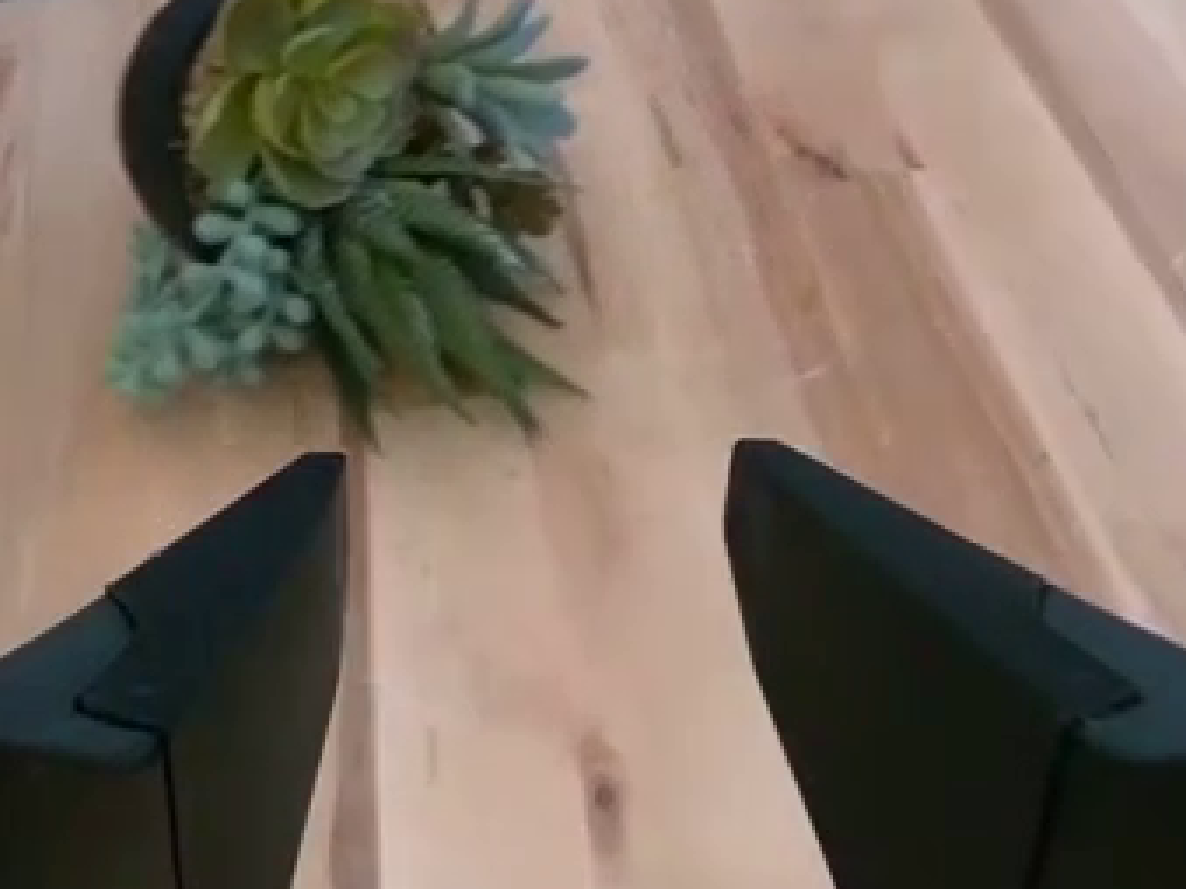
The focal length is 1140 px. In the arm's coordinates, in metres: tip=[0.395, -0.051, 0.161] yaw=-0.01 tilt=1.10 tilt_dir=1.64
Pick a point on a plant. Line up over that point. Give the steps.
Plant: pixel (337, 169)
Spot straight below the gripper: below the picture
Offset right in the picture: about -0.056 m
Offset up in the picture: about 0.168 m
Picture right, in the arm's axes = (cos(yaw), sin(yaw)) = (cos(-0.01), sin(-0.01)) = (1.000, -0.010)
Picture up, in the arm's axes = (-sin(yaw), cos(yaw)) = (0.010, 1.000)
Move = offset right * picture right + offset up * picture up = -0.056 * (1.000, -0.010) + 0.168 * (0.010, 1.000) = (-0.054, 0.169) m
New position = tip + move = (0.395, -0.051) + (-0.054, 0.169) = (0.341, 0.118) m
Length of the move = sqrt((-0.054)^2 + 0.169^2) = 0.177 m
Lined up already (within 0.02 m)? 0.177 >= 0.02, so no
